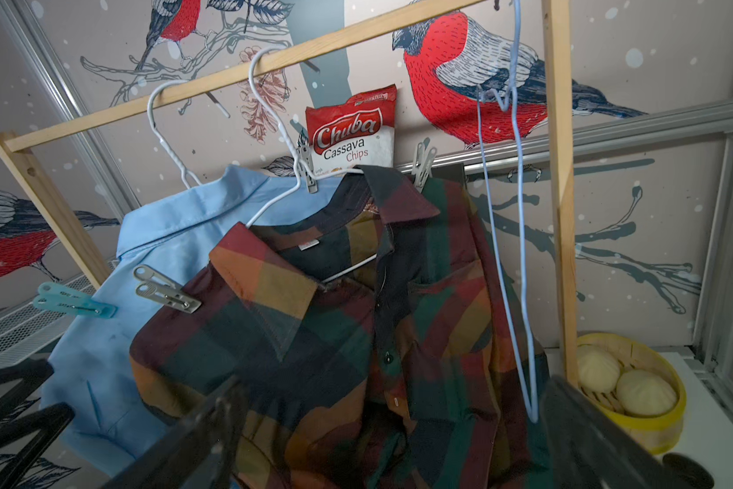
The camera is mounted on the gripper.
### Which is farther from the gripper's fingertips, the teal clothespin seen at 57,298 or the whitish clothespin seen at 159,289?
the teal clothespin

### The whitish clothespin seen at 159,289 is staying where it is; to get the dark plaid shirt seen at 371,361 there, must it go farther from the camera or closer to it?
closer

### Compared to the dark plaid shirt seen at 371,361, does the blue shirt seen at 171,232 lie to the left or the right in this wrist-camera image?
left

